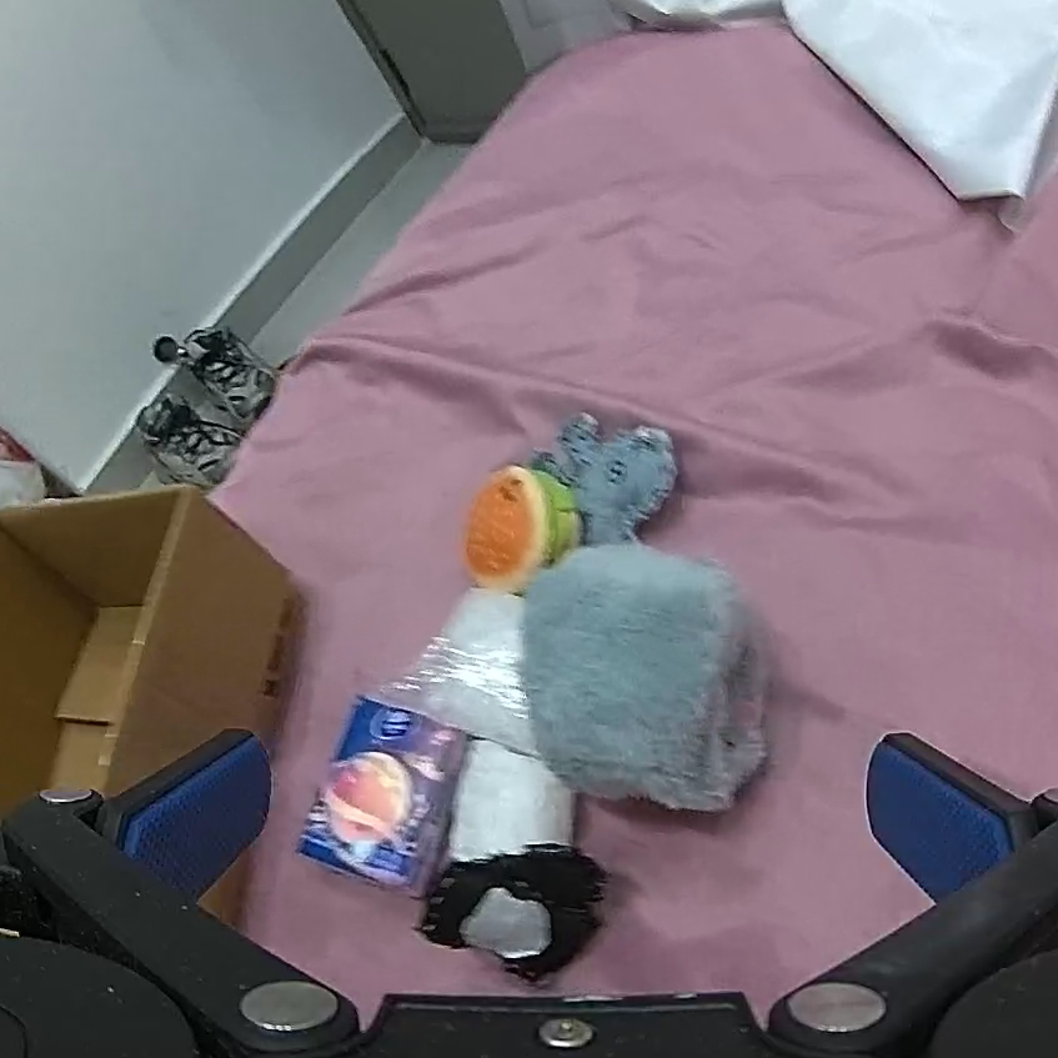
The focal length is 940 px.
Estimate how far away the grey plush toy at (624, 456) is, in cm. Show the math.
Physical size ≈ 4.4 cm
Edges: (576, 505), (655, 427)
Apparent size = √((655 - 576)² + (505 - 427)²) = 111 px
Distance from the camera = focal length · physical size / apparent size = 940 · 4.4 / 111 = 37.3 cm
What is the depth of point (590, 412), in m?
0.394
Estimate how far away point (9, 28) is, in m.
0.974
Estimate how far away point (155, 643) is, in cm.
31.5
